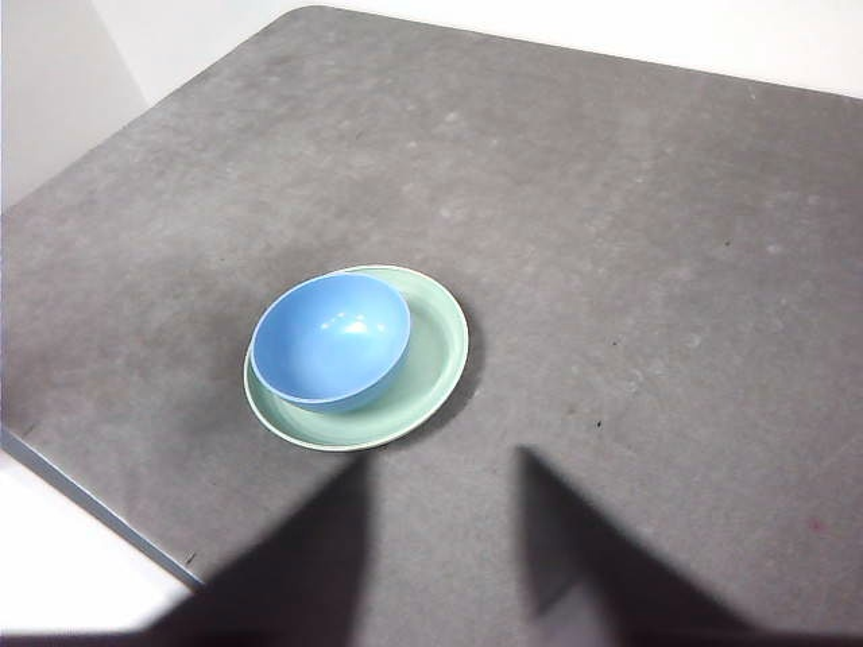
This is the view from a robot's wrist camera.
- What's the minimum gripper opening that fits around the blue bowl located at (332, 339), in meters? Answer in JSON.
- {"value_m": 0.129}
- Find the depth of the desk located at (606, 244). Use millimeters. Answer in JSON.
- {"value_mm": 608}
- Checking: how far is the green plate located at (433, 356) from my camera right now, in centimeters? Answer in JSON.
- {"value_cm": 54.0}
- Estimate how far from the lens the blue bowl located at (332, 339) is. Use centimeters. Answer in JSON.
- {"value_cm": 55.7}
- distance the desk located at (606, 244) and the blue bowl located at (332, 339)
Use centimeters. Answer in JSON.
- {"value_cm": 28.5}
